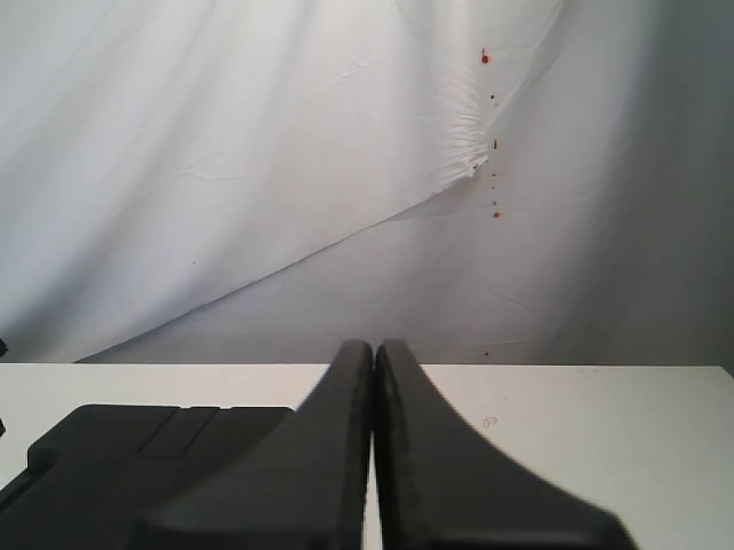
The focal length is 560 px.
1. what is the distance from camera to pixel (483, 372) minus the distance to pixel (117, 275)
approx. -12.5 inches
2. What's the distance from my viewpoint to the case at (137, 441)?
approx. 19.0 inches
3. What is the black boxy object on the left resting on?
The white table
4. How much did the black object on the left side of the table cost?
I can't tell its price from the photo.
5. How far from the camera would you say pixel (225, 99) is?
approx. 35.1 inches
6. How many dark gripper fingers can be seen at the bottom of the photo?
Two
